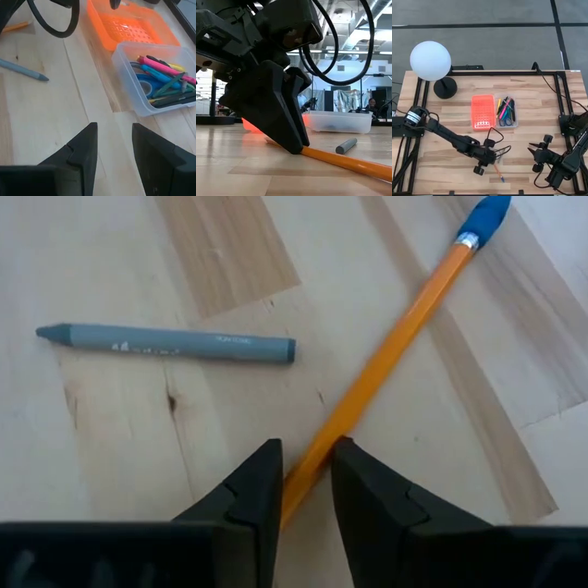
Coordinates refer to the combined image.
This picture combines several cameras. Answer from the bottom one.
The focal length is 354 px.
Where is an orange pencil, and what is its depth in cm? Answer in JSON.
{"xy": [394, 338], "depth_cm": 9.1}
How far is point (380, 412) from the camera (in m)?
0.089
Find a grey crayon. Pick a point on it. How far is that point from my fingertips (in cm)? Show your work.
Where the fingertips would meet: at (309, 457), depth ≈ 11.0 cm
Grey crayon: at (167, 343), depth ≈ 8.9 cm
Ahead = object depth − fingertip depth = 8.9 − 11.0 = -2.1 cm
Right of the fingertips ≈ -3.8 cm
Down from the fingertips ≈ -3.2 cm
Total distance = √(ahead² + right² + down²) = √((-2.1)² + (-3.8)² + (-3.2)²) = 5.4 cm
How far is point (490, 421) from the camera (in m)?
0.090
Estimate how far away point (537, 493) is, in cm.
8.8
